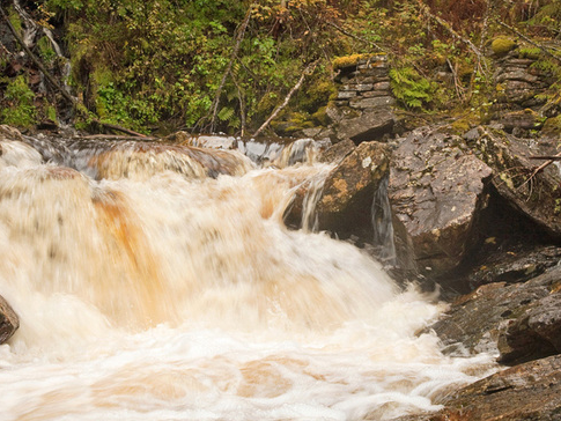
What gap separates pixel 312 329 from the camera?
6.31 m

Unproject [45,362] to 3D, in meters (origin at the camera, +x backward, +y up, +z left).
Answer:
(-5.10, -1.41, 2.16)

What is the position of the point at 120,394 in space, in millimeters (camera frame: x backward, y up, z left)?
(-4026, -1360, 1169)

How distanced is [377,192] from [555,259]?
2.53 m

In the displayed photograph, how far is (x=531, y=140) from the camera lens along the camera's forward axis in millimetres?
7746

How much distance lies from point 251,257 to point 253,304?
0.91m

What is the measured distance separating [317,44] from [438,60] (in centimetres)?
308

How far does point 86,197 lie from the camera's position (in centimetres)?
730

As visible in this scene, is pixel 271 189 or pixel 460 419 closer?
pixel 460 419

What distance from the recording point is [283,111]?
1292 cm

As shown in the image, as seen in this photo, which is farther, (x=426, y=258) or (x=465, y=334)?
(x=426, y=258)

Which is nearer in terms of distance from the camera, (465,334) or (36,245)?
(465,334)

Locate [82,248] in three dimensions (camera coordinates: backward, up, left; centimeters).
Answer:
(-680, -47, 244)

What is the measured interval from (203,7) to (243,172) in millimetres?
7438

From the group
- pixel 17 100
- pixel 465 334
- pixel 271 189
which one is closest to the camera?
pixel 465 334

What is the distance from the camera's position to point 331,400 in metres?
3.71

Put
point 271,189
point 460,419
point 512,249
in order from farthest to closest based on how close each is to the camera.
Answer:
1. point 271,189
2. point 512,249
3. point 460,419

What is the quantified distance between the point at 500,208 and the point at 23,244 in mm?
6011

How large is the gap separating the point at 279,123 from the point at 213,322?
7.04 m

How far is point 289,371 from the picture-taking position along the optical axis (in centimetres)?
451

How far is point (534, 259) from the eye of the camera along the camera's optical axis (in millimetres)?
6385

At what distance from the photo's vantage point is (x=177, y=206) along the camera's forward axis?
26.1ft

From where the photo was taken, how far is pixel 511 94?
34.6 ft
